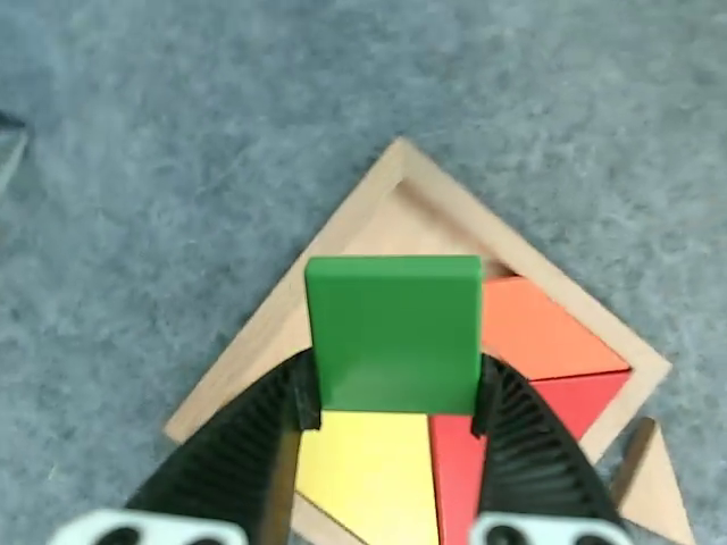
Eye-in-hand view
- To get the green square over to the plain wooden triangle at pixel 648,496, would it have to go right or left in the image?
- right
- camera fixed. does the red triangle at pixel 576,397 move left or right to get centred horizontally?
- left
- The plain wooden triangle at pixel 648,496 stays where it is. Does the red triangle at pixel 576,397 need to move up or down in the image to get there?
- down
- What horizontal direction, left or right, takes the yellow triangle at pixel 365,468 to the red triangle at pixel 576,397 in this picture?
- right
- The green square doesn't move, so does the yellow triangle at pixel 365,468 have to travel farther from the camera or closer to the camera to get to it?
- closer
